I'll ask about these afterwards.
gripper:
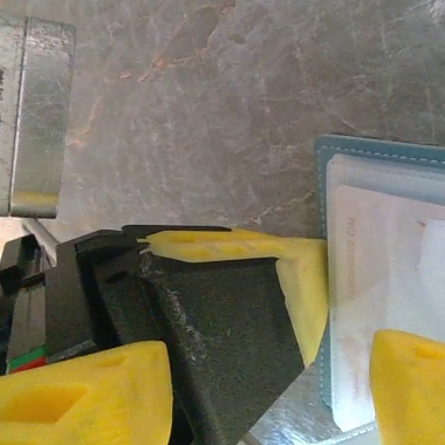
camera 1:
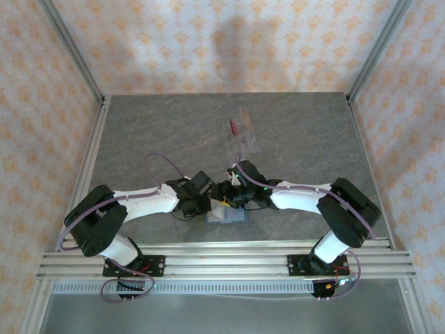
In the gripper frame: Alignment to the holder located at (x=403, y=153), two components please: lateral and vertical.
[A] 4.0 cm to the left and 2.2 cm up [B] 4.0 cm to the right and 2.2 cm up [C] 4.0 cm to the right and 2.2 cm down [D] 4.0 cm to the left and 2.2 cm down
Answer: [B] 4.0 cm to the right and 2.2 cm up
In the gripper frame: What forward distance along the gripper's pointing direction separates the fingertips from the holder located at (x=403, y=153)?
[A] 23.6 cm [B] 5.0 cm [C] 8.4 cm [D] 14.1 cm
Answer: [B] 5.0 cm
